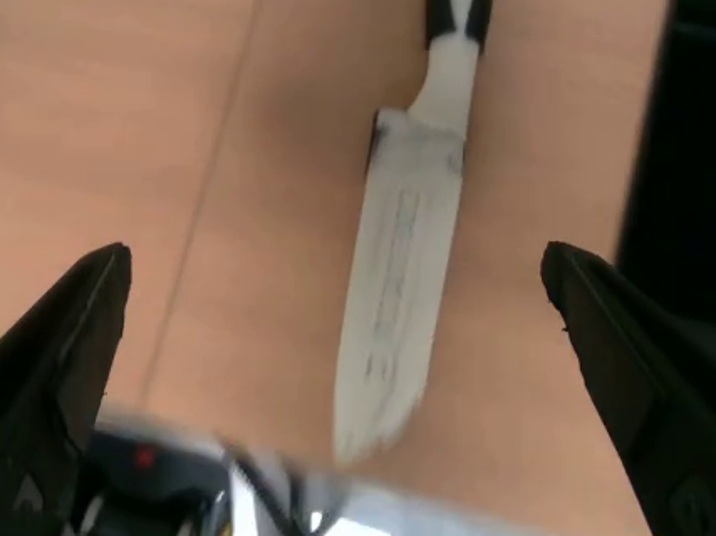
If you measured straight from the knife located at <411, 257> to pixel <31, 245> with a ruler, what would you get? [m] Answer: 0.204 m
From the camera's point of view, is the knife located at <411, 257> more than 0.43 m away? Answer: No
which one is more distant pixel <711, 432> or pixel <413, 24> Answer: Pixel <413, 24>
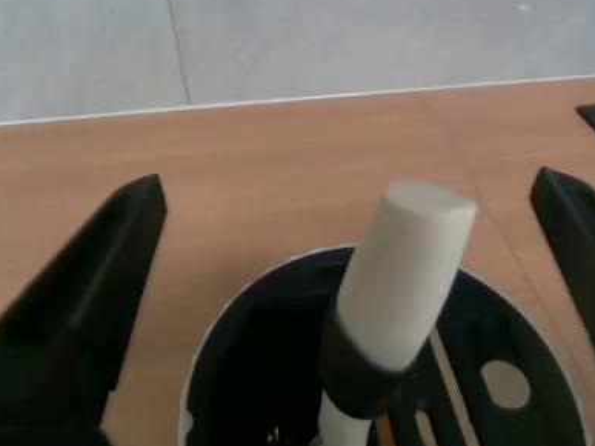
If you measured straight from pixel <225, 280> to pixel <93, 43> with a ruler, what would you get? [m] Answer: 0.311 m
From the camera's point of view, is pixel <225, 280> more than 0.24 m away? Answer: Yes
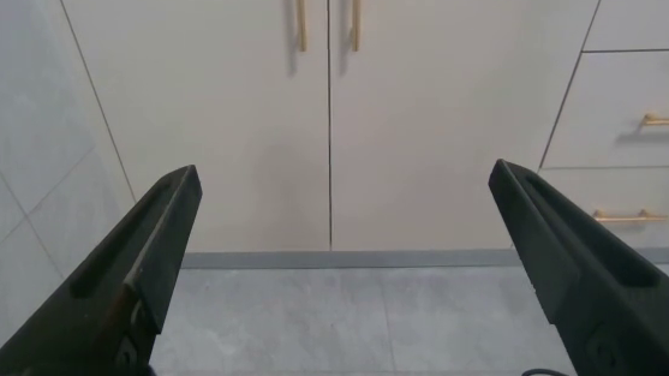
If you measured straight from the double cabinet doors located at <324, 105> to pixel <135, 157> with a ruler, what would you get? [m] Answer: 0.359 m
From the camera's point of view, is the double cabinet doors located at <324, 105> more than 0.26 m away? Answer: Yes
